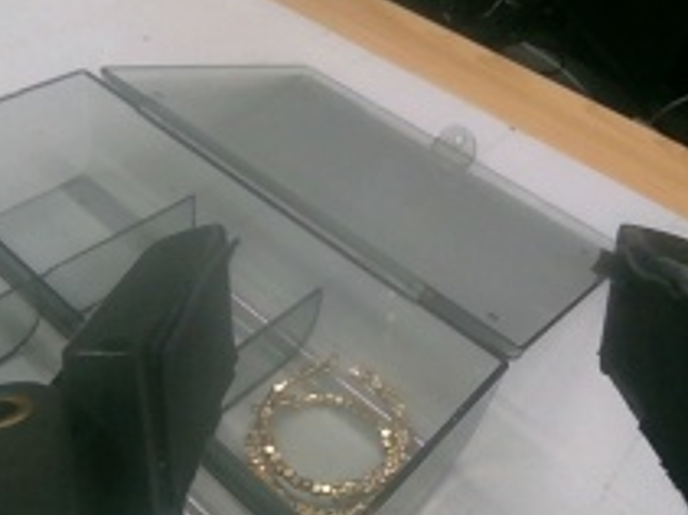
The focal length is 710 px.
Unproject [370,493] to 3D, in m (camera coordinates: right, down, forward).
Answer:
(0.007, 0.065, 0.196)

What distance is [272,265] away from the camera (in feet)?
0.763

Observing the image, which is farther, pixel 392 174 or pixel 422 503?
pixel 392 174

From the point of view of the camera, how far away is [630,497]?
0.682 feet

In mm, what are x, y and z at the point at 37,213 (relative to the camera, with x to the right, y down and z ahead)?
(-112, -16, 262)

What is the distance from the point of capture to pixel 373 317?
21.0cm

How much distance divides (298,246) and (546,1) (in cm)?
186.8

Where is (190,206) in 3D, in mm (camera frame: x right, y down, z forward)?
(-52, -17, 243)

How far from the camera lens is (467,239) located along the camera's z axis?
0.932 ft

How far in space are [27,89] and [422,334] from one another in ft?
0.515

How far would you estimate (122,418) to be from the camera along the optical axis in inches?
2.66

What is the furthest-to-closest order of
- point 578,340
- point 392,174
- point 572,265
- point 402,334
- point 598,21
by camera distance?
point 598,21, point 392,174, point 572,265, point 578,340, point 402,334

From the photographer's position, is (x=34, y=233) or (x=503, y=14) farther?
(x=503, y=14)

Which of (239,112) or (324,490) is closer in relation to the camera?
(324,490)

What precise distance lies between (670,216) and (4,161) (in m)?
0.272

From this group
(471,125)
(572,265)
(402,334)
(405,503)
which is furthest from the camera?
(471,125)

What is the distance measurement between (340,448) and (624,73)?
1644 mm

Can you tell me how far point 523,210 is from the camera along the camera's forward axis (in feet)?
0.991

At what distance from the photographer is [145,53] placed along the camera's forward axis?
35.4 centimetres

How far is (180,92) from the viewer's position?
13.08 inches

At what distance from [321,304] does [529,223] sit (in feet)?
0.383

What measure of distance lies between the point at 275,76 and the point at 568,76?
163.2 centimetres

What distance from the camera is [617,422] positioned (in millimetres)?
228
